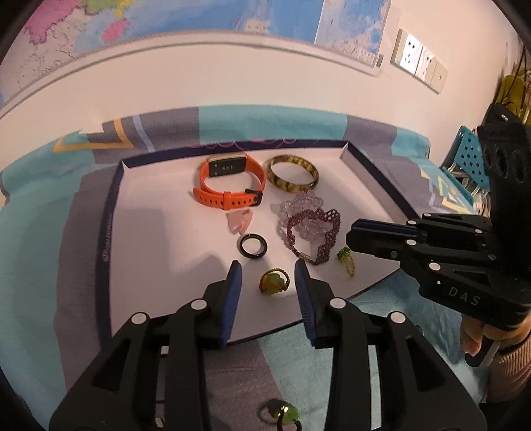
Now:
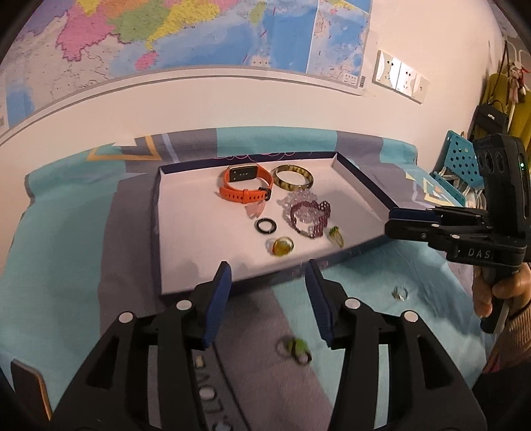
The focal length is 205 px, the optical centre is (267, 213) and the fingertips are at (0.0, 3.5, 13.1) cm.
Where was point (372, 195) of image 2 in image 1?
[389, 198]
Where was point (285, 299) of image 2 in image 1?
[274, 354]
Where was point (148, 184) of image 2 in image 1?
[107, 182]
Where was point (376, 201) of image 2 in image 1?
[393, 207]
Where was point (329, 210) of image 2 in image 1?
[339, 222]
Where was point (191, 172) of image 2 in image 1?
[162, 165]
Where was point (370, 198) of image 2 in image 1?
[387, 202]
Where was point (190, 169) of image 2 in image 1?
[160, 160]
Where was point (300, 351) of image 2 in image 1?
[289, 420]
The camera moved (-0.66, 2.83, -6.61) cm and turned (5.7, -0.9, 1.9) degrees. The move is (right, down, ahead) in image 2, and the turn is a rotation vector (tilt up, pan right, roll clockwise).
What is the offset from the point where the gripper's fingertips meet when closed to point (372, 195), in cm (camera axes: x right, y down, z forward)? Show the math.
Same point in image 1: (389, 198)
Lens distortion: too large to triangulate
Depth ~ 28.4 cm
Right of the camera ~ 16.2 cm
Down from the camera ~ -2.8 cm
From the fingertips = (right, down, depth) - fingertips = (16.2, -2.8, 28.4) - (0.0, 3.5, 13.1) = (16.2, -6.3, 15.3) cm
Would the fingertips close on that exact spot? no
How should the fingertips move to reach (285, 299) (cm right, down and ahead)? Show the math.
Same point in image 1: (274, 354)
Lens distortion: too large to triangulate
Depth ~ 16.9 cm
Right of the camera ~ 1.6 cm
Down from the camera ~ 7.6 cm
From the fingertips = (right, down, depth) - fingertips = (1.6, 7.6, 16.9) - (0.0, 3.5, 13.1) = (1.6, 4.1, 3.8) cm
Would the fingertips close on that exact spot? no
